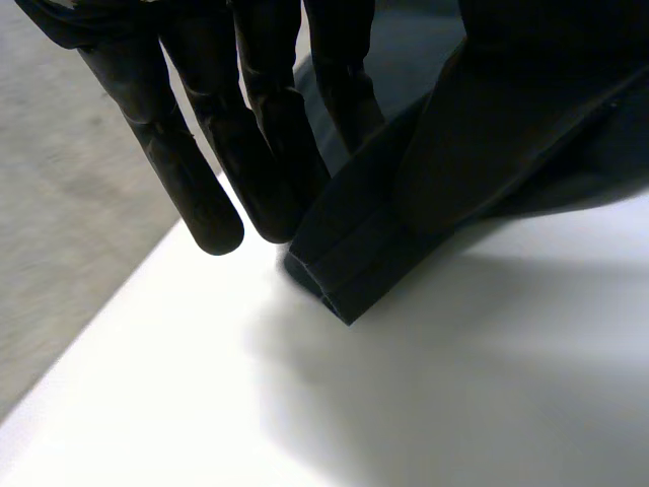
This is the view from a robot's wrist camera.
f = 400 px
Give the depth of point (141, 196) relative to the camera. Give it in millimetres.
Maybe 511 mm.
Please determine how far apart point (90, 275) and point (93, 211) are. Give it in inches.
Somewhere around 3.0 in.
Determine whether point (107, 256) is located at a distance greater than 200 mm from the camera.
yes
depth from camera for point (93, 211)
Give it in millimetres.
Looks like 474 mm.
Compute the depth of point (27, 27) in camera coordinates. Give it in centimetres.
Approximately 44.7 cm.
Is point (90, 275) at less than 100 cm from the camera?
yes
